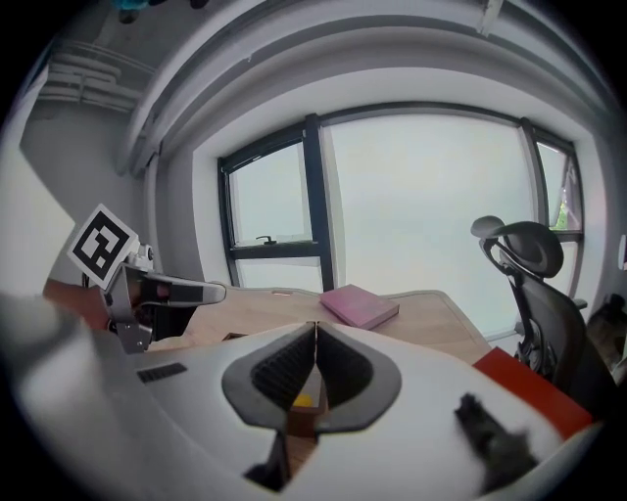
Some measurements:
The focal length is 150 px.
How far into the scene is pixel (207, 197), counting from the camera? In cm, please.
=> 103.5 centimeters
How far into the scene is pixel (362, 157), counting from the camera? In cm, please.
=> 82.3 centimeters
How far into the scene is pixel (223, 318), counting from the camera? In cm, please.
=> 46.5 centimeters
